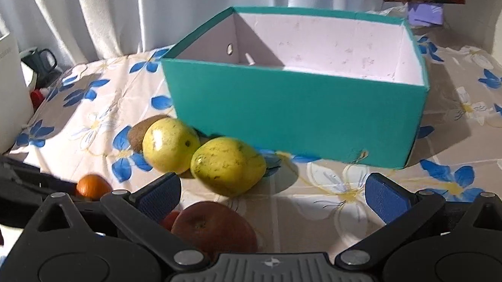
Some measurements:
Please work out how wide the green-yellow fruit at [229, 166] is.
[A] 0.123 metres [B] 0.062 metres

B

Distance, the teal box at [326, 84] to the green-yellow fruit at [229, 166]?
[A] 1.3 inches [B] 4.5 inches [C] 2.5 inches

B

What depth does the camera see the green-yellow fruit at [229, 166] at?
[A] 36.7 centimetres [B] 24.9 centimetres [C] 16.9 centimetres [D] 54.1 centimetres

B

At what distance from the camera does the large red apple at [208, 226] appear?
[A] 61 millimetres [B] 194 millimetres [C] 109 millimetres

B

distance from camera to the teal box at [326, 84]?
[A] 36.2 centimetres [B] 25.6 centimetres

B

